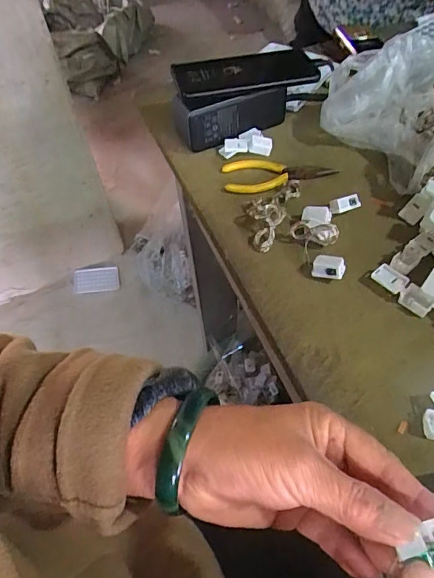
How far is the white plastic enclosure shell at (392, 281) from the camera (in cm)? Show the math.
Edges: (375, 269), (404, 289)
Actual size across the view ≈ 3.1 cm
Apparent size = √((404 - 375)² + (289 - 269)²) = 35 px
Focal length ≈ 440 px
Depth = focal length × actual size / apparent size = 440 × 3.1 / 35 = 39.0 cm
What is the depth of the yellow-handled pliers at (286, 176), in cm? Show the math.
Edges: (221, 172), (338, 172)
Actual size across the view ≈ 13.0 cm
Apparent size = 338 - 221 = 117 px
Depth = focal length × actual size / apparent size = 440 × 13.0 / 117 = 48.9 cm
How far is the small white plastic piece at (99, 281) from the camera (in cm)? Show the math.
Edges: (74, 282), (119, 277)
Actual size across the view ≈ 13.7 cm
Apparent size = √((119 - 74)² + (282 - 277)²) = 45 px
Depth = focal length × actual size / apparent size = 440 × 13.7 / 45 = 134.0 cm
